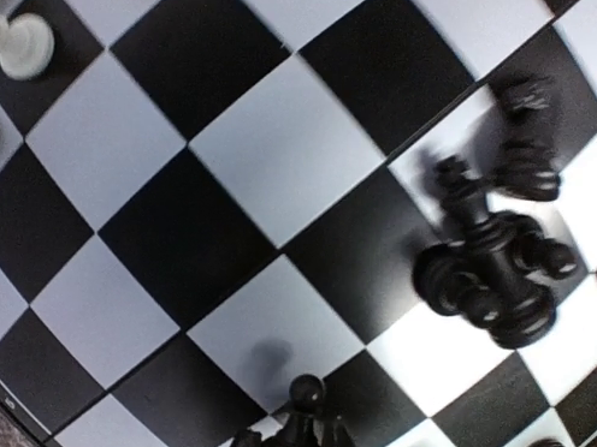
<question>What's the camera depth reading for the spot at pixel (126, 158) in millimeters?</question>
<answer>90 millimeters</answer>
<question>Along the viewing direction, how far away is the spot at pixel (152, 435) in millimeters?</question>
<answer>102 millimeters</answer>
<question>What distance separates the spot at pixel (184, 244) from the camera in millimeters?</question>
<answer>93 millimeters</answer>
